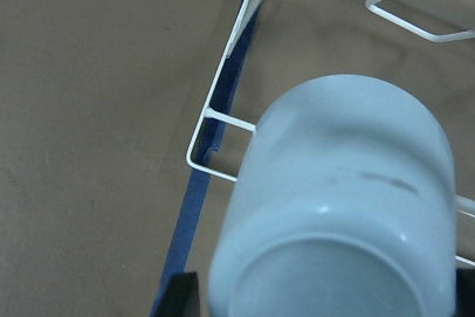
Question: What distance is the IKEA cup at (334, 226) from the robot's fingertips?
Answer: 5.4 centimeters

